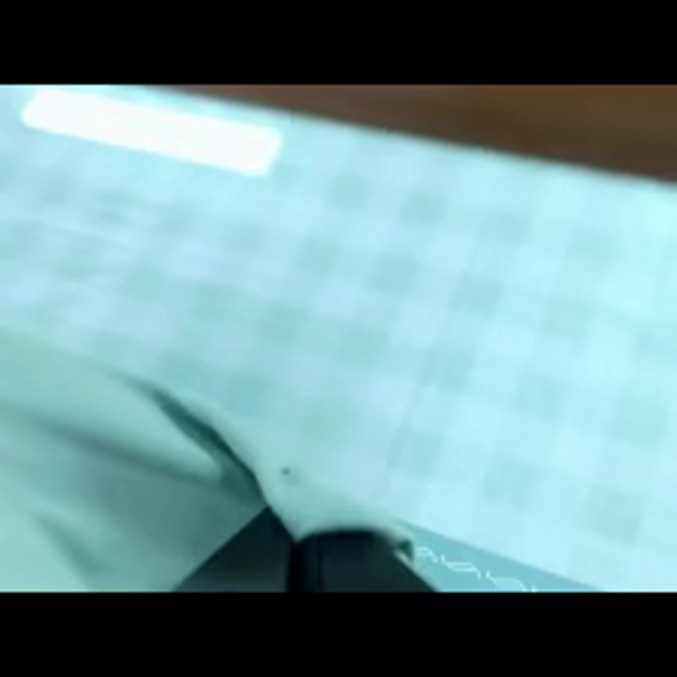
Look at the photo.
The depth of the surface at (309,137) is 29 inches.
The surface at (660,267) sits 24 inches from the camera.
The distance between the lens and the surface at (590,424) is 22 inches.
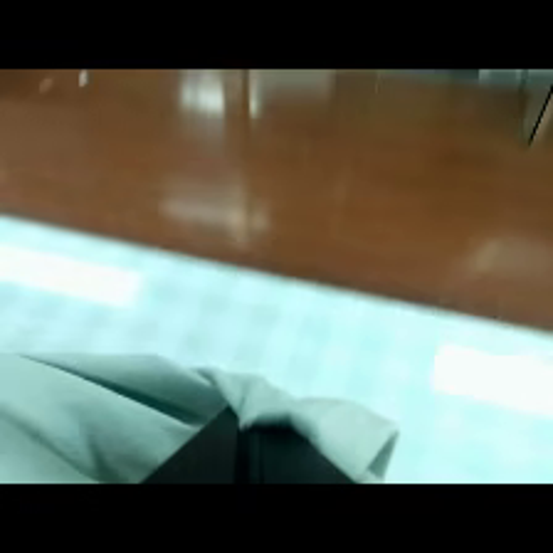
The depth of the surface at (420,359) is 30 inches.
The surface at (45,248) sits 36 inches from the camera.
The distance between the lens and the surface at (302,354) is 30 inches.
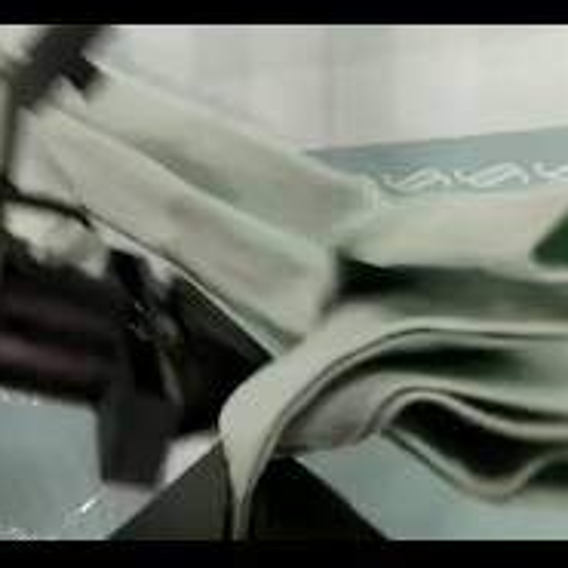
The depth of the surface at (259,96) is 15 inches.
The surface at (434,47) sits 14 inches from the camera.
The distance between the lens and the surface at (360,69) is 14 inches.
